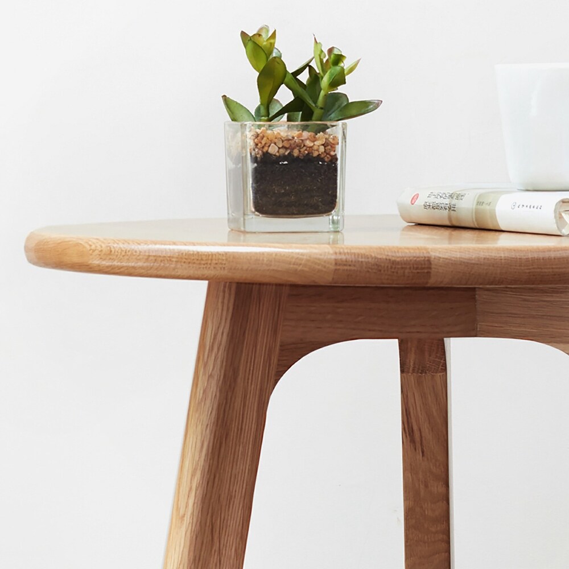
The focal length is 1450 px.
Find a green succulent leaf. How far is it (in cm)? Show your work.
Position in the image: (354, 110)
Endpoints: (328, 118), (380, 102)
Apparent span = sqrt((380 - 328)**2 + (118 - 102)**2) = 54 px
Real span ~ 3.9 cm
Distance from the camera = focal length * real span / apparent span = 1450 * 3.9 / 54 = 104.7 cm
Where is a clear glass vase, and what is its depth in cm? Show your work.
Position in the image: (285, 176)
Endpoints: (226, 172), (343, 178)
Apparent span = sqrt((343 - 226)**2 + (178 - 172)**2) = 117 px
Real span ~ 8.2 cm
Distance from the camera = focal length * real span / apparent span = 1450 * 8.2 / 117 = 101.6 cm
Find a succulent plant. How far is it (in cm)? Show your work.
Position in the image: (302, 93)
Endpoints: (224, 95), (380, 102)
Apparent span = sqrt((380 - 224)**2 + (102 - 95)**2) = 156 px
Real span ~ 11.0 cm
Distance from the camera = focal length * real span / apparent span = 1450 * 11.0 / 156 = 102.2 cm
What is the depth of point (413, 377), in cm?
129.1
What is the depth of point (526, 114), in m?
1.051
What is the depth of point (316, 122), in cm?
100.6
